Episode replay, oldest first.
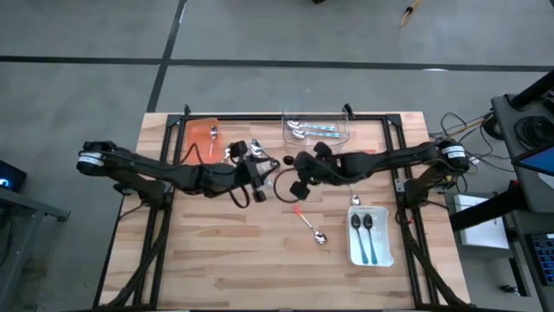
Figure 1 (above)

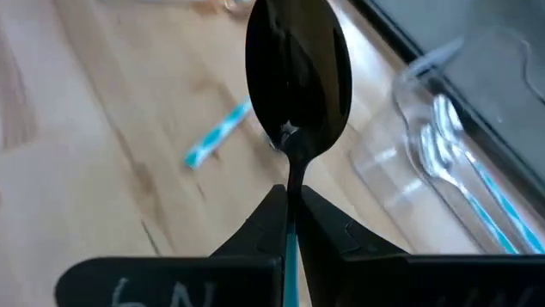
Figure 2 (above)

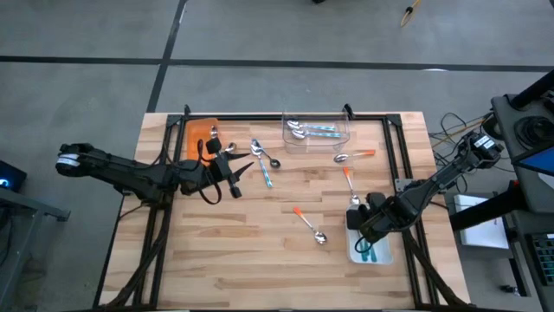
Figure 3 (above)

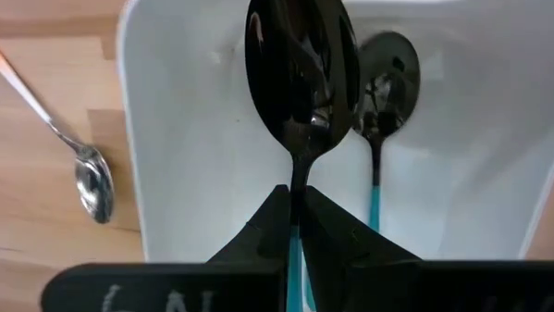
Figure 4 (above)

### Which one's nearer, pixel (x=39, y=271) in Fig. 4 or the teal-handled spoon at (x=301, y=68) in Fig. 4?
The teal-handled spoon at (x=301, y=68) in Fig. 4.

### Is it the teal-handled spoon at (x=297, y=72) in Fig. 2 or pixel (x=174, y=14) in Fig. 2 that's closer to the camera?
The teal-handled spoon at (x=297, y=72) in Fig. 2.

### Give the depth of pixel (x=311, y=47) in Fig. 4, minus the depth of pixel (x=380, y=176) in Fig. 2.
-20.9 centimetres.

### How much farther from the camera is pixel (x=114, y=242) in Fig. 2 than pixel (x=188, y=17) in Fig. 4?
7.2 centimetres.

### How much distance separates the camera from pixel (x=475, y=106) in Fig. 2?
32.8 centimetres.

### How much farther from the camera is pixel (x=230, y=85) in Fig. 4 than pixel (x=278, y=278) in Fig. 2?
13.0 centimetres.

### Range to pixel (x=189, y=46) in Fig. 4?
16.2 centimetres.

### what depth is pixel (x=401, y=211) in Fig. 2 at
28.1 centimetres.

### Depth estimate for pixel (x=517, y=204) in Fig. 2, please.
30.0 centimetres.

